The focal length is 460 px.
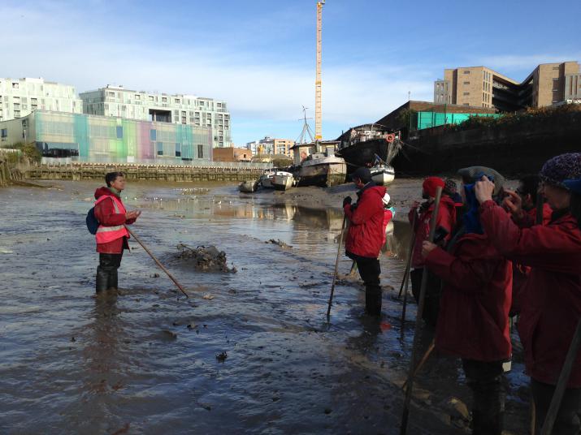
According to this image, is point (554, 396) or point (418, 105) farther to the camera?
point (418, 105)

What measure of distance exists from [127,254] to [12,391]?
7079mm

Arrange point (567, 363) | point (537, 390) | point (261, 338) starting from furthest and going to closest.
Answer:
point (261, 338) → point (537, 390) → point (567, 363)

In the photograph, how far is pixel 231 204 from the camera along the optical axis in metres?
32.8

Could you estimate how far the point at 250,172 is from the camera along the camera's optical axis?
2766 inches

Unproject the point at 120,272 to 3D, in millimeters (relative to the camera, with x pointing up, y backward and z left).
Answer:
(-1060, -8867, 3282)

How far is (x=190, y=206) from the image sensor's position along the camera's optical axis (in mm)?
30203

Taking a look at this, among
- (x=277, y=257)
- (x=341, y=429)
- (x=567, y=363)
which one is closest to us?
(x=567, y=363)

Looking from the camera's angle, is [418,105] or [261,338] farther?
[418,105]

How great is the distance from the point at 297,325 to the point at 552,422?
4032 mm

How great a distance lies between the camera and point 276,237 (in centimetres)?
1580

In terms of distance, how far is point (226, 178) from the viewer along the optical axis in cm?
6694

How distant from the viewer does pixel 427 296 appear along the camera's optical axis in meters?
5.63

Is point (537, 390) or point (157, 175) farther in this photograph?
point (157, 175)

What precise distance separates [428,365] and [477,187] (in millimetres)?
2628

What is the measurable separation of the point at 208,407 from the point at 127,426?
0.65m

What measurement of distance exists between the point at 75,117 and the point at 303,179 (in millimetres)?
36901

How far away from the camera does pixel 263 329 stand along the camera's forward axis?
230 inches

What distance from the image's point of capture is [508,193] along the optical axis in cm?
302

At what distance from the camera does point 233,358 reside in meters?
4.86

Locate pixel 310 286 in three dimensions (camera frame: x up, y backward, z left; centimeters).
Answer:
(-125, -823, -36)

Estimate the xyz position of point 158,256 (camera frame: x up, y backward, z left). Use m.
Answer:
(-0.89, -10.63, 3.07)

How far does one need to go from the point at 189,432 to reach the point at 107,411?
0.75m
